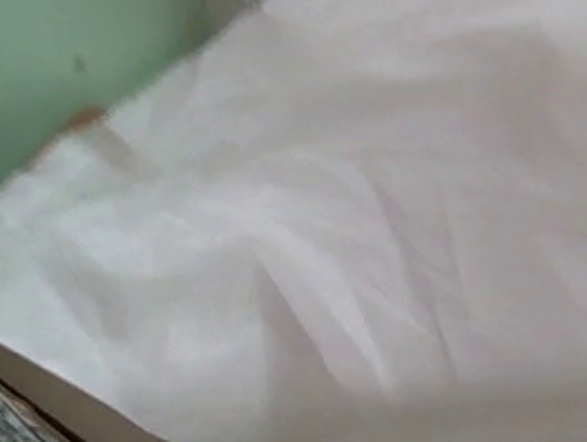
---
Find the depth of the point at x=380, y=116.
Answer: Roughly 20.8 cm
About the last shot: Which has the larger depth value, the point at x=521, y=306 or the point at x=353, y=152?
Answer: The point at x=353, y=152
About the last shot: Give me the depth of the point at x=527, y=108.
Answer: Roughly 20.2 cm
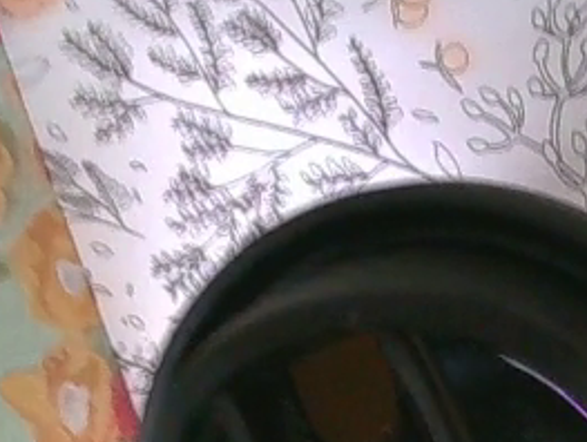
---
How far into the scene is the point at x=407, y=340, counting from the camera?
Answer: Roughly 10.2 cm
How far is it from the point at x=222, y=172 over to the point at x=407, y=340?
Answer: Roughly 14.9 cm
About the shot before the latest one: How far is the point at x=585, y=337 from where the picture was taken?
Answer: Roughly 16.4 cm
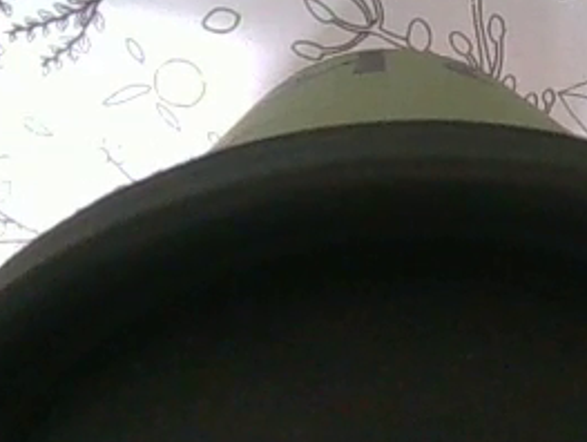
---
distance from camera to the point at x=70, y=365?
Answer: Roughly 6.8 cm
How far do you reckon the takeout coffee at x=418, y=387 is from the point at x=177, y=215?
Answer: Roughly 2.1 cm
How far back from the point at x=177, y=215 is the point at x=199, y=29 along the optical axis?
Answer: Roughly 9.6 cm
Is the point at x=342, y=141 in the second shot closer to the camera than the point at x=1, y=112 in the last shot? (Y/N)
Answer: N
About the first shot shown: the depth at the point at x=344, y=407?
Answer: Roughly 16.5 cm
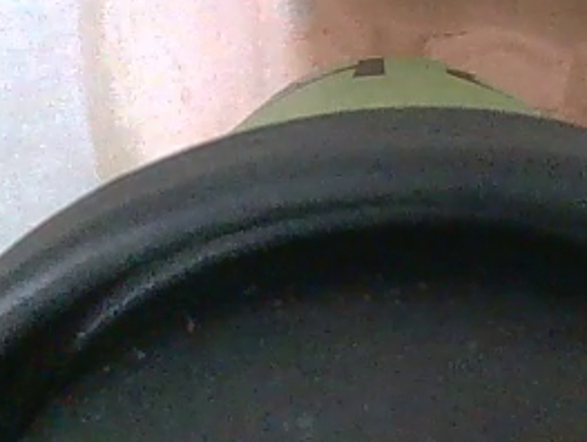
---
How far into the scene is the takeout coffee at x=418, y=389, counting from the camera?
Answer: Roughly 5.1 cm
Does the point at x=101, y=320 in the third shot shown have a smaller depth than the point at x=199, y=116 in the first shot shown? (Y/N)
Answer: Y
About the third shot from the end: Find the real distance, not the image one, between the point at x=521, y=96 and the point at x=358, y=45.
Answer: Roughly 4.5 cm
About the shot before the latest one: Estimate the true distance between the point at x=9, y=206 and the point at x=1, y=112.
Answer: Roughly 1.8 cm
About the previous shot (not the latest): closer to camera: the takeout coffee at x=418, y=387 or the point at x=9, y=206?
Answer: The takeout coffee at x=418, y=387
